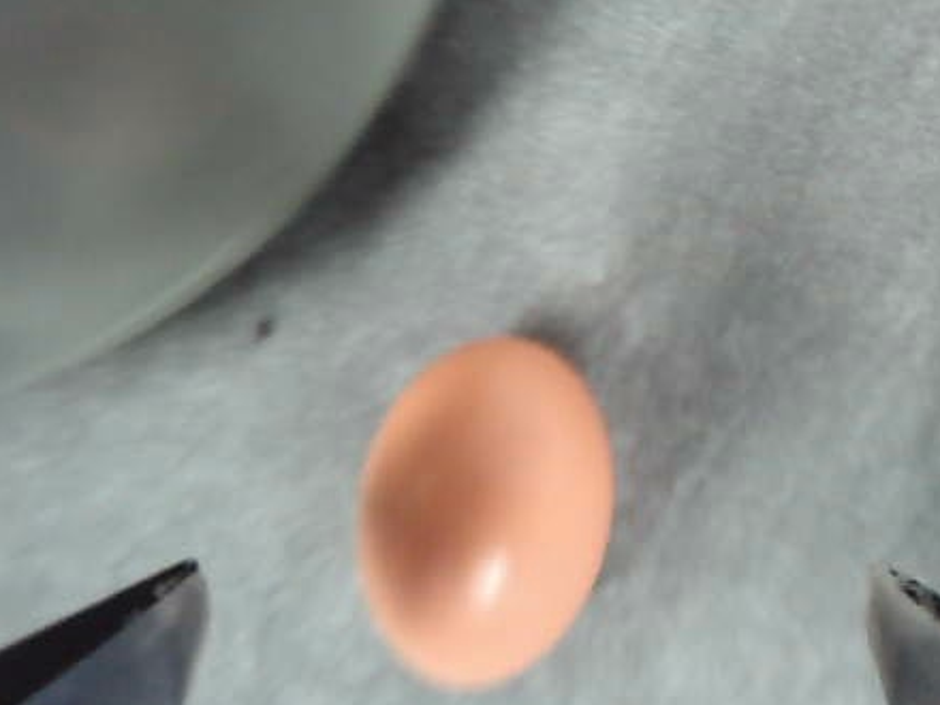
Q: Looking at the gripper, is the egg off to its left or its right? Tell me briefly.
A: Hmm, left.
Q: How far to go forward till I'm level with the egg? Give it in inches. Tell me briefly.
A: Roughly 0.9 inches ahead of the tips.
